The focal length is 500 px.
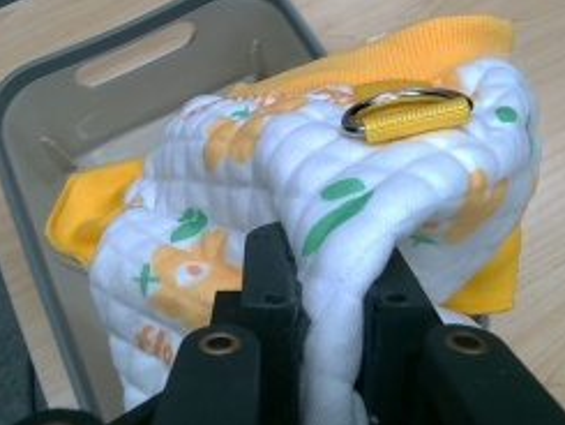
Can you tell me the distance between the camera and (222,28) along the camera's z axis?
1.114 ft

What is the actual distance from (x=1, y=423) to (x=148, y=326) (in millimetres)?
952

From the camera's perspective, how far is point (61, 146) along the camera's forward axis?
13.69 inches

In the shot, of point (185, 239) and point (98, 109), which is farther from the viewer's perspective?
point (98, 109)

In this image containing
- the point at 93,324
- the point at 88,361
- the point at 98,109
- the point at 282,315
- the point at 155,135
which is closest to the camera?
the point at 282,315

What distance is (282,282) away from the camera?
84 mm

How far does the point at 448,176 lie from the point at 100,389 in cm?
21.1

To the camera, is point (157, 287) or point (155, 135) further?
point (155, 135)

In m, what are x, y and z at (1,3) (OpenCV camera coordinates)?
(-0.710, -0.526, 1.243)

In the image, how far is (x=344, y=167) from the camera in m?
0.096

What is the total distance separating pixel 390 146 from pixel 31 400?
3.242ft

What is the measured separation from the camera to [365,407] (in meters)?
0.083

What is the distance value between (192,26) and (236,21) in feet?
0.096

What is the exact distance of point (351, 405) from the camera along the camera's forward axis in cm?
8.1

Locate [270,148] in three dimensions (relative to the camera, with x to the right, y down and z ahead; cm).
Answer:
(-0.3, -1.4, 11.3)

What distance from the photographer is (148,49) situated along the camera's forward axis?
13.57 inches

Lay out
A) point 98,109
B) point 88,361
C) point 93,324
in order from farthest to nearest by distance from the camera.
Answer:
point 98,109 > point 93,324 > point 88,361

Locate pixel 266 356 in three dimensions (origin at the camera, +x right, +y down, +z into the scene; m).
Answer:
(-0.003, 0.023, 0.078)

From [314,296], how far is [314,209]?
0.017 metres

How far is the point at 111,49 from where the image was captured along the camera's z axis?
1.012ft

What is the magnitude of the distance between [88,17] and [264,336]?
42.4cm

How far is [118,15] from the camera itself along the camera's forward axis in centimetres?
42.3

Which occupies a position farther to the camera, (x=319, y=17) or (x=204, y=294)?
(x=319, y=17)
